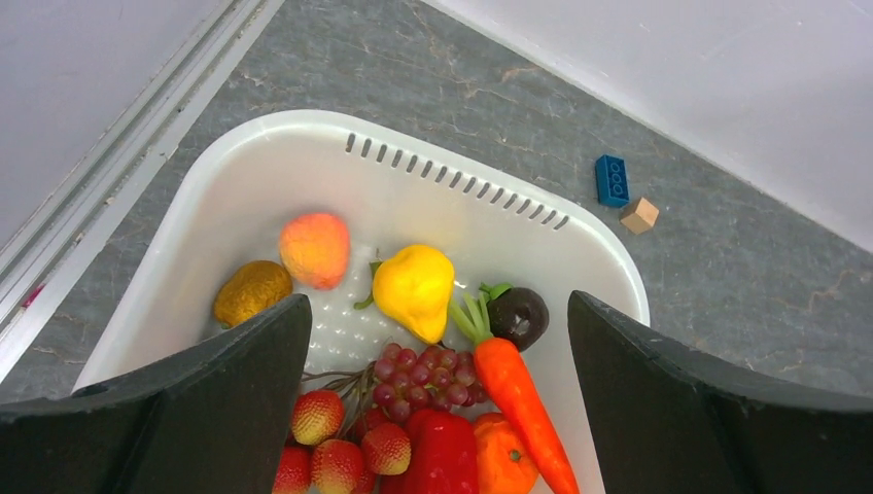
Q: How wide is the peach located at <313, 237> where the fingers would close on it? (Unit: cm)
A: Around 5.7 centimetres.
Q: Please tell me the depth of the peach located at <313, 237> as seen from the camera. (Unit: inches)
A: Around 14.5 inches.
